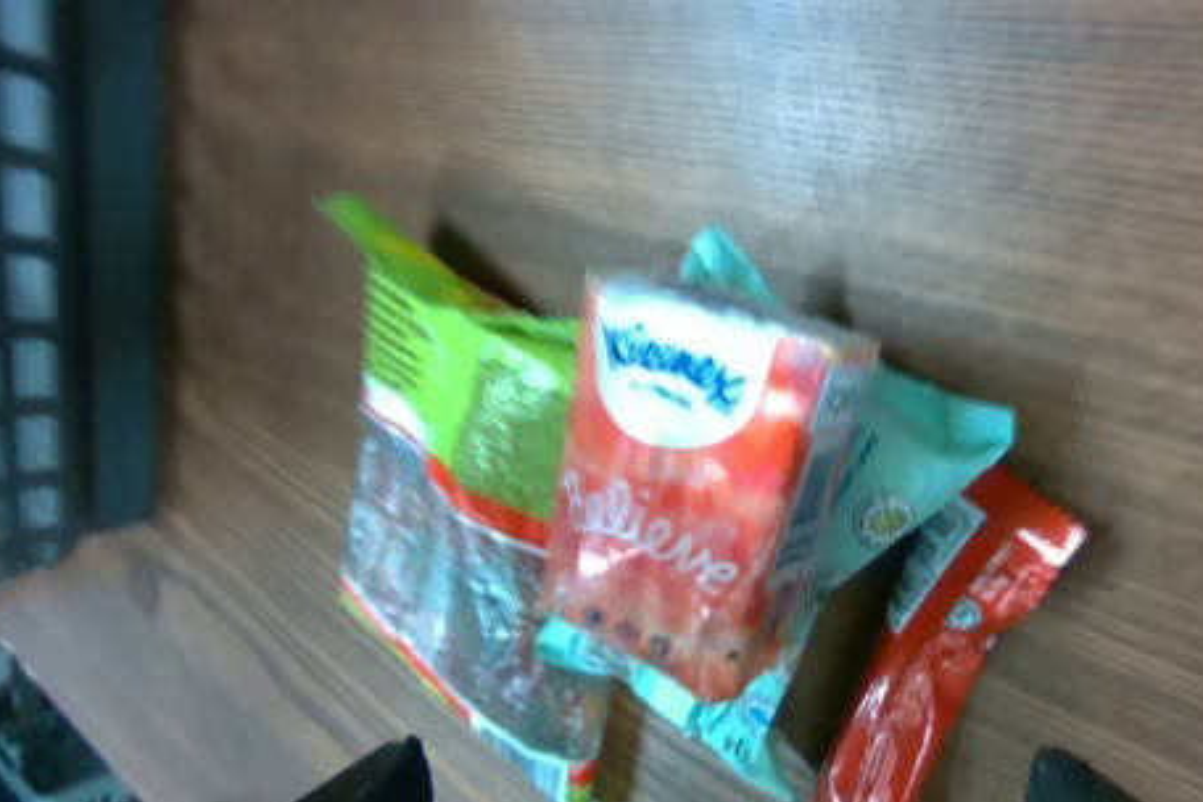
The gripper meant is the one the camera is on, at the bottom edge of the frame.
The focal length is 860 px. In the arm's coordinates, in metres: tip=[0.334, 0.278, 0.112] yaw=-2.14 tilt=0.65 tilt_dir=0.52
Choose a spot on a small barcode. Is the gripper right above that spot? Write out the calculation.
Small barcode: at (958, 518)
Going straight down, the gripper lands at: (998, 582)
Gap right in the picture ≈ -0.010 m
Gap up in the picture ≈ 0.012 m
Picture right, in the arm's axes = (cos(yaw), sin(yaw)) = (cos(-2.14), sin(-2.14)) = (-0.539, -0.842)
Picture up, in the arm's axes = (-sin(yaw), cos(yaw)) = (0.842, -0.539)
Move = gap right × picture right + gap up × picture up = -0.010 × (-0.539, -0.842) + 0.012 × (0.842, -0.539) = (0.015, 0.002) m
Goal = tip + move = (0.334, 0.278) + (0.015, 0.002) = (0.349, 0.280) m
Length of the move = √(0.015² + 0.002²) = 0.015 m
Lined up (within 0.02 m)? 0.015 < 0.02, so yes
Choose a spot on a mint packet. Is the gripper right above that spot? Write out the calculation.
Mint packet: at (935, 436)
Going straight down, the gripper lands at: (998, 582)
Gap right in the picture ≈ -0.011 m
Gap up in the picture ≈ 0.031 m
Picture right, in the arm's axes = (cos(yaw), sin(yaw)) = (cos(-2.14), sin(-2.14)) = (-0.539, -0.842)
Picture up, in the arm's axes = (-sin(yaw), cos(yaw)) = (0.842, -0.539)
Move = gap right × picture right + gap up × picture up = -0.011 × (-0.539, -0.842) + 0.031 × (0.842, -0.539) = (0.032, -0.007) m
Goal = tip + move = (0.334, 0.278) + (0.032, -0.007) = (0.366, 0.271) m
Length of the move = √(0.032² + (-0.007)²) = 0.033 m
Lined up (within 0.02 m)? 0.033 ≥ 0.02, so no
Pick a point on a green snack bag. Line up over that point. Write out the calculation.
Green snack bag: at (465, 360)
Going straight down, the gripper lands at: (998, 582)
Gap right in the picture ≈ -0.147 m
Gap up in the picture ≈ 0.045 m
Picture right, in the arm's axes = (cos(yaw), sin(yaw)) = (cos(-2.14), sin(-2.14)) = (-0.539, -0.842)
Picture up, in the arm's axes = (-sin(yaw), cos(yaw)) = (0.842, -0.539)
Move = gap right × picture right + gap up × picture up = -0.147 × (-0.539, -0.842) + 0.045 × (0.842, -0.539) = (0.117, 0.100) m
Goal = tip + move = (0.334, 0.278) + (0.117, 0.100) = (0.451, 0.378) m
Length of the move = √(0.117² + 0.100²) = 0.154 m
Lined up already (within 0.02 m)? 0.154 ≥ 0.02, so no
